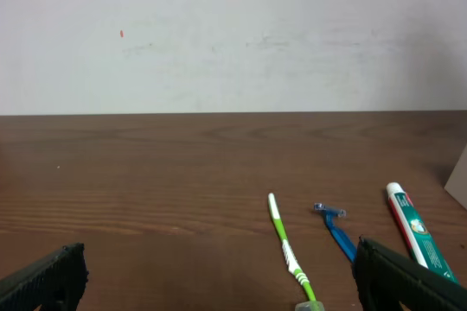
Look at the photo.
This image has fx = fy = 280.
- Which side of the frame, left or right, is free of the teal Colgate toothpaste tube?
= left
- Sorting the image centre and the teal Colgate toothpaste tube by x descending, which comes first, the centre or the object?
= the object
